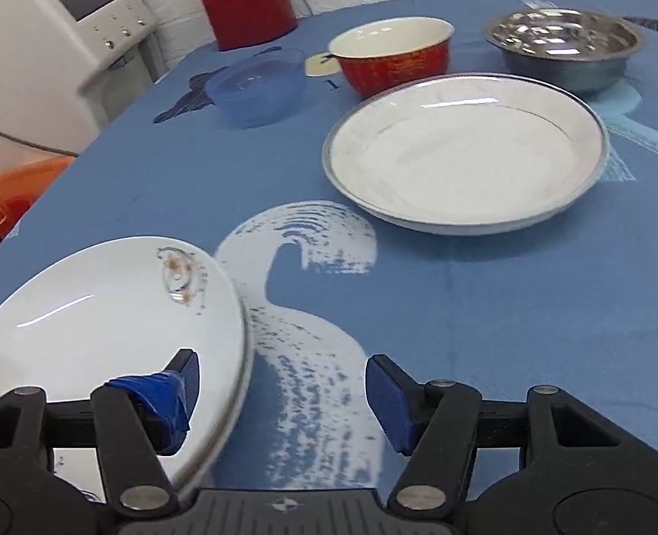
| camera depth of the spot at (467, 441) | 7.4 centimetres |
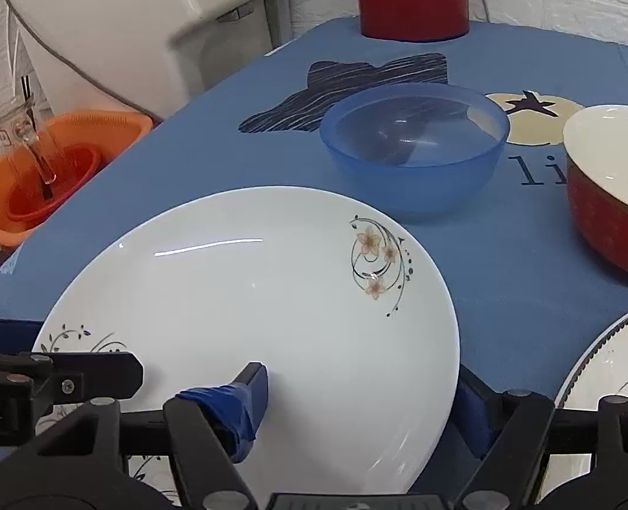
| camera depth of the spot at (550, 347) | 16.4 centimetres |
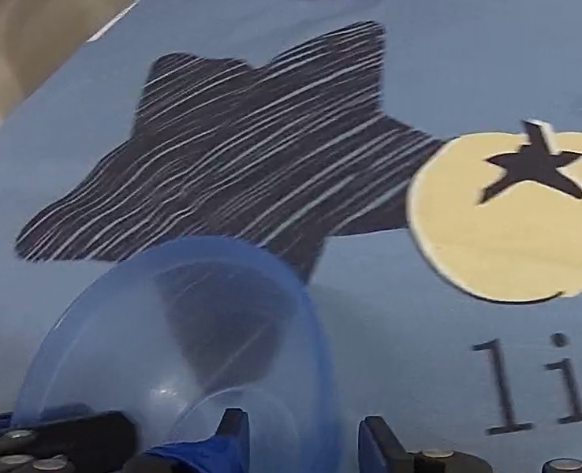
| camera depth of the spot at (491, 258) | 20.6 centimetres |
